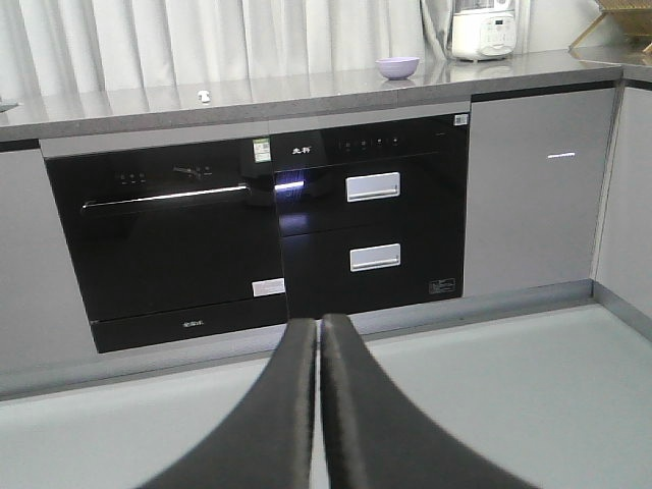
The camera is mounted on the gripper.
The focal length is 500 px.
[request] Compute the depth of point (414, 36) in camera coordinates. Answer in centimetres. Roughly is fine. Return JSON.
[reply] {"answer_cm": 197}
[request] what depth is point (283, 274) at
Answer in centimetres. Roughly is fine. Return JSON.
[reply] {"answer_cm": 157}
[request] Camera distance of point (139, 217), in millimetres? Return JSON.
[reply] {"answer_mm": 1411}
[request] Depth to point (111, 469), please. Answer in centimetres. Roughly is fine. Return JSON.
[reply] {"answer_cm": 127}
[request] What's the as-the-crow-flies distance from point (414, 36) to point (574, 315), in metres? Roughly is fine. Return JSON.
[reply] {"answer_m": 1.17}
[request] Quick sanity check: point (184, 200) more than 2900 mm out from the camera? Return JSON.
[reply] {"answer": false}
